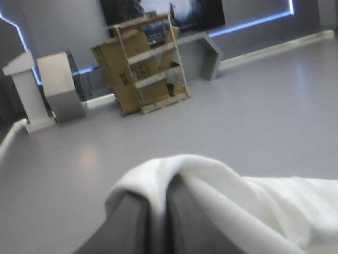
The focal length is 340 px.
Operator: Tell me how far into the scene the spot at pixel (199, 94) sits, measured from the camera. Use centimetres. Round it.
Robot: About 497 centimetres.
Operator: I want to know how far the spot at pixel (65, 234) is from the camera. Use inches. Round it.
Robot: About 98 inches.
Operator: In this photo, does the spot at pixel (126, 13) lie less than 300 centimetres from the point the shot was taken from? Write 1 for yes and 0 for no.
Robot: 0
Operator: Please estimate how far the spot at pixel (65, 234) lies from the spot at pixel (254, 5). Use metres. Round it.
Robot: About 5.46 metres.
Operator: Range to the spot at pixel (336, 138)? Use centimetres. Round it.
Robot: About 290 centimetres.
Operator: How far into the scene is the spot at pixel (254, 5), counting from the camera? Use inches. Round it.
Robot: About 250 inches.
